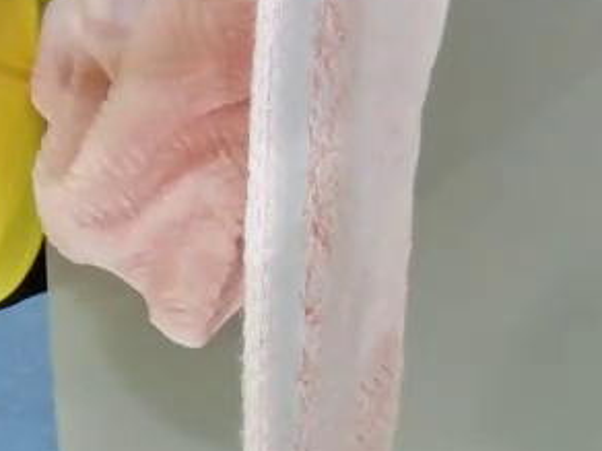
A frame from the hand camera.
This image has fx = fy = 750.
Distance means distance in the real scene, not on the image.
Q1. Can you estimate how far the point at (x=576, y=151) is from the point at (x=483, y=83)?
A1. 2.9 in

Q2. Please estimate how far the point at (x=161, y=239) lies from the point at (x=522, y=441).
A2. 10.9 in

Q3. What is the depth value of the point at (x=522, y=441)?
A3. 18.6 in

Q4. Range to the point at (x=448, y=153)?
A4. 18.7 in

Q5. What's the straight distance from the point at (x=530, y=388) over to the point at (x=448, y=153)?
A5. 6.4 in

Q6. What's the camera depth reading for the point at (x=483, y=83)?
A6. 18.5 in

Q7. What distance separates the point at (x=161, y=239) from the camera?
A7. 19.2 in

